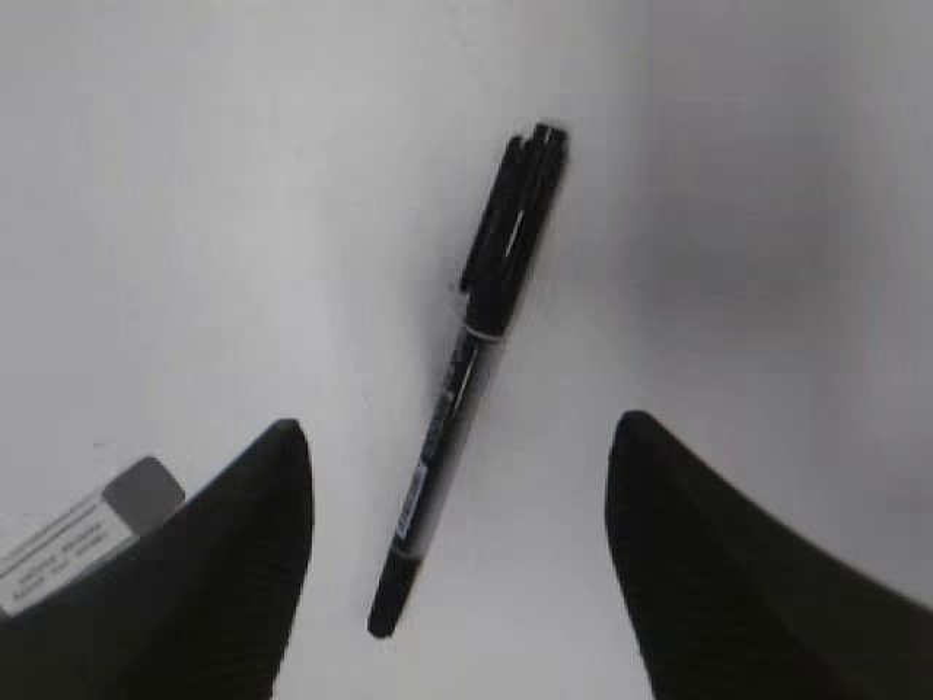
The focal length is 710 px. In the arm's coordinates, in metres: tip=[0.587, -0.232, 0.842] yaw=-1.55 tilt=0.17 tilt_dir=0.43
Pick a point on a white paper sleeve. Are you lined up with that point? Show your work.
White paper sleeve: at (89, 528)
Where the gripper would land: (473, 371)
Error right in the picture ≈ -0.096 m
Error up in the picture ≈ -0.041 m
Picture right, in the arm's axes = (cos(yaw), sin(yaw)) = (cos(-1.55), sin(-1.55)) = (0.021, -1.000)
Picture up, in the arm's axes = (-sin(yaw), cos(yaw)) = (1.000, 0.021)
Move = error right · picture right + error up · picture up = -0.096 · (0.021, -1.000) + (-0.041) · (1.000, 0.021) = (-0.043, 0.095) m
New position = tip + move = (0.587, -0.232) + (-0.043, 0.095) = (0.544, -0.137) m
Length of the move = √((-0.043)² + 0.095²) = 0.104 m
Lined up (within 0.02 m)? 0.104 ≥ 0.02, so no
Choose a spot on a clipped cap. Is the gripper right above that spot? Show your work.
Clipped cap: at (508, 263)
Where the gripper would land: (473, 371)
Error right in the picture ≈ 0.008 m
Error up in the picture ≈ 0.026 m
Picture right, in the arm's axes = (cos(yaw), sin(yaw)) = (cos(-1.55), sin(-1.55)) = (0.021, -1.000)
Picture up, in the arm's axes = (-sin(yaw), cos(yaw)) = (1.000, 0.021)
Move = error right · picture right + error up · picture up = 0.008 · (0.021, -1.000) + 0.026 · (1.000, 0.021) = (0.026, -0.007) m
New position = tip + move = (0.587, -0.232) + (0.026, -0.007) = (0.613, -0.239) m
Length of the move = √(0.026² + (-0.007)²) = 0.027 m
Lined up (within 0.02 m)? 0.027 ≥ 0.02, so no
